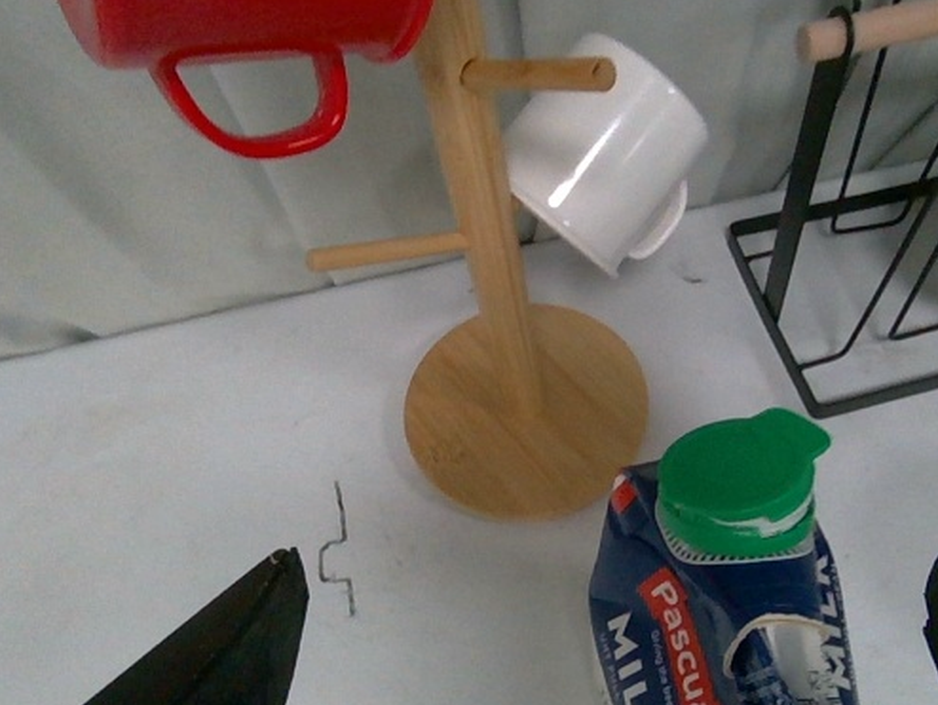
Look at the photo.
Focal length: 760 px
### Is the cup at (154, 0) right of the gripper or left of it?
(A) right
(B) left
(B) left

